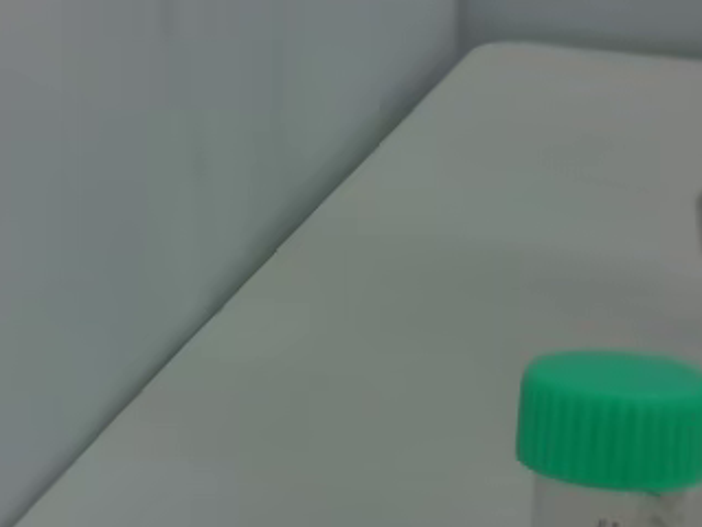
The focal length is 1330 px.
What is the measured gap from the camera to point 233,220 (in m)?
0.668

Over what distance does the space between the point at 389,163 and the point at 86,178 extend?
292 mm

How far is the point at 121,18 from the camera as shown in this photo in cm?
54.1

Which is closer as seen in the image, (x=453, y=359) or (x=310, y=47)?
(x=453, y=359)

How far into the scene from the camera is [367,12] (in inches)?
30.78

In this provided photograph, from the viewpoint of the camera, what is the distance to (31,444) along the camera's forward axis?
538 millimetres

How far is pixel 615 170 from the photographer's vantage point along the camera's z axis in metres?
0.780

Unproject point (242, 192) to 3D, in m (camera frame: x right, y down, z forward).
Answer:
(-0.054, -0.036, 0.673)

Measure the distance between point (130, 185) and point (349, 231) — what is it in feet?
0.609

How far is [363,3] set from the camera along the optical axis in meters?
0.772

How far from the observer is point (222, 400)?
60.2cm

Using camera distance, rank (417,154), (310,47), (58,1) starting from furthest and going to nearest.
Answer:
(417,154) → (310,47) → (58,1)

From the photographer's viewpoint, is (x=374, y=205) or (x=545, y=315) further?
(x=374, y=205)

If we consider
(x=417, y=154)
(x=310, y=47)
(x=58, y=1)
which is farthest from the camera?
(x=417, y=154)

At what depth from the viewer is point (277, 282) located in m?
0.688

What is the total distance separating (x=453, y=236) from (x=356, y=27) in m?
0.138

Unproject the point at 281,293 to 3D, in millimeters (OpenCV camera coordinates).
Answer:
(-35, 15, 678)

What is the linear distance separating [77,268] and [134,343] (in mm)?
66

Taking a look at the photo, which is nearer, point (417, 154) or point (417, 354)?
point (417, 354)

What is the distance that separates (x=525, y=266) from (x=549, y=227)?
4.2 centimetres

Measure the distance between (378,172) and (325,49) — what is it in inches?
3.39

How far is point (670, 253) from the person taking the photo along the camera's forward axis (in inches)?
27.58

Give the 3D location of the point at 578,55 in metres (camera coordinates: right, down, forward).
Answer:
(0.148, -0.136, 0.920)
